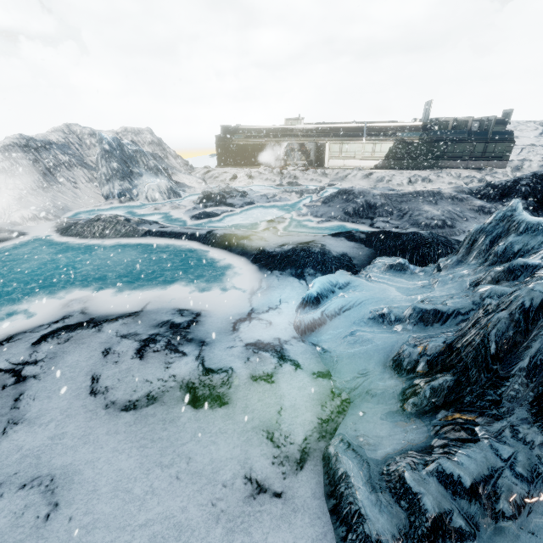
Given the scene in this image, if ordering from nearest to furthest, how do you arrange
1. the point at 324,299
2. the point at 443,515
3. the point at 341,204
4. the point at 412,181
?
the point at 443,515 → the point at 324,299 → the point at 341,204 → the point at 412,181

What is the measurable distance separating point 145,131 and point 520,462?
36792mm

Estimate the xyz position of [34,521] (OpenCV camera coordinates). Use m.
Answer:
(-3.41, 3.59, 3.90)

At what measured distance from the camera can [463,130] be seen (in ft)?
90.9

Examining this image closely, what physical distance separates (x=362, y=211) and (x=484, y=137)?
21.9 meters

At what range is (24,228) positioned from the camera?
654 inches

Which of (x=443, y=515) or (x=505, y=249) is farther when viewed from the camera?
(x=505, y=249)

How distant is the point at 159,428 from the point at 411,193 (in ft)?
61.1

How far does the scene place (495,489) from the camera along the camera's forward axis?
2951 millimetres

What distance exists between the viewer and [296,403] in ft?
17.6

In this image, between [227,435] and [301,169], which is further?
[301,169]

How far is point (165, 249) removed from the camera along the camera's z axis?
14008mm

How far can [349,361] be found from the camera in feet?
20.0

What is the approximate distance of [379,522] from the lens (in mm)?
3227

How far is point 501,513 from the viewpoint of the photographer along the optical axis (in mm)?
2881

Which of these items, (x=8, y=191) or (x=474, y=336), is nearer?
(x=474, y=336)

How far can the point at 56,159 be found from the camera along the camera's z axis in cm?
2255

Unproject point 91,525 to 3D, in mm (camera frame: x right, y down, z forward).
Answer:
(-2582, 3640, 3889)

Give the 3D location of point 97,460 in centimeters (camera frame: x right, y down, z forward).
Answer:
(-298, 324, 466)

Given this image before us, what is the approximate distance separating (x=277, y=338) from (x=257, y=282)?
3627mm

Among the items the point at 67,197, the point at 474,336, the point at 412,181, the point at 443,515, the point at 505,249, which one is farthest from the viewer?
the point at 412,181

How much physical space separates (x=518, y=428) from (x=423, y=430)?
1211mm

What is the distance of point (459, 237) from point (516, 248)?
30.5 feet
